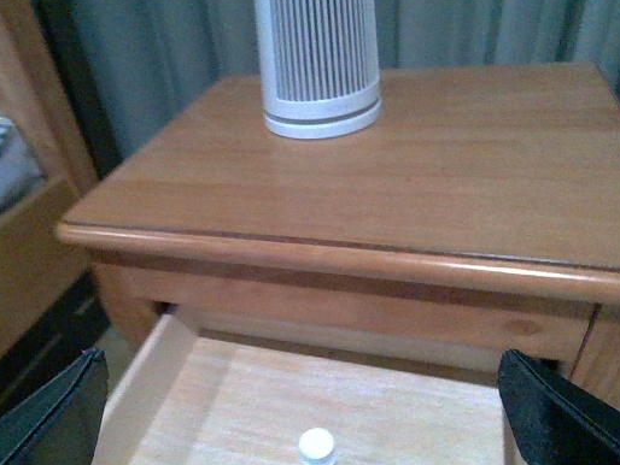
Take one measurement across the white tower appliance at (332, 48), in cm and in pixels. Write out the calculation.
Real size ≈ 11.4 cm
Endpoints: (260, 53), (376, 45)
Size in the image = √((376 − 260)² + (53 − 45)²) = 116 px
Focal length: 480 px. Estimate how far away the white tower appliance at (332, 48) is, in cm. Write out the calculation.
Distance = focal length × real size ÷ size in the image = 480 × 11.4 ÷ 116 = 47.2 cm
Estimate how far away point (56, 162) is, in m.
0.742
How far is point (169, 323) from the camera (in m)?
0.489
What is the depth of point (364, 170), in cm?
42.6
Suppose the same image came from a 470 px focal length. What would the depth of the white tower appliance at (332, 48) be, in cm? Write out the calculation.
Distance = focal length × real size ÷ size in the image = 470 × 11.4 ÷ 116 = 46.2 cm
